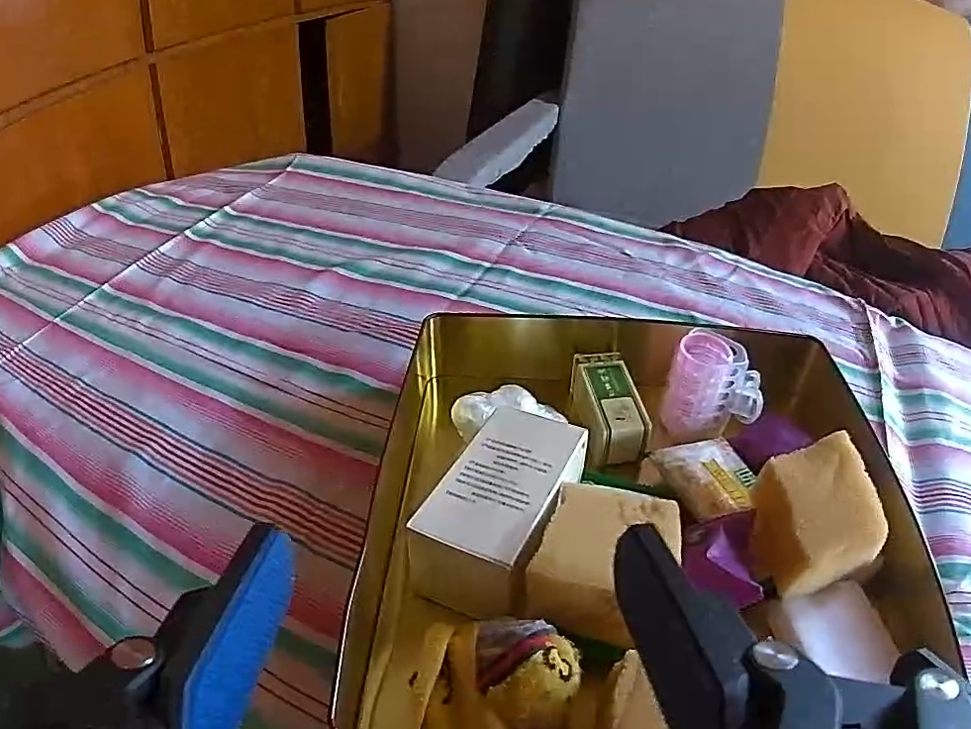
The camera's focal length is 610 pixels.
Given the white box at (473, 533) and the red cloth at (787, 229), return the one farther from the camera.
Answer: That's the red cloth.
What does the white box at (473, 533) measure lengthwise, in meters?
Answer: That's around 0.106 meters.
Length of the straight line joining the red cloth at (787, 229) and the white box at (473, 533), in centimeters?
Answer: I'd say 57.4 centimeters.
